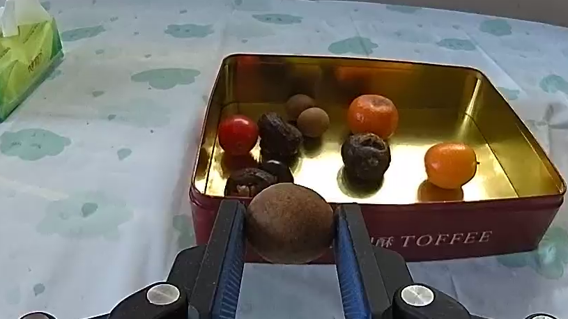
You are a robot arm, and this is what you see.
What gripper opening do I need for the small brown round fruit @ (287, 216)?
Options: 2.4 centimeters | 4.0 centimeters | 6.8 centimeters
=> 2.4 centimeters
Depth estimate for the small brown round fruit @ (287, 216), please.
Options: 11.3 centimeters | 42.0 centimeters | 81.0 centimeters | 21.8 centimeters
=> 11.3 centimeters
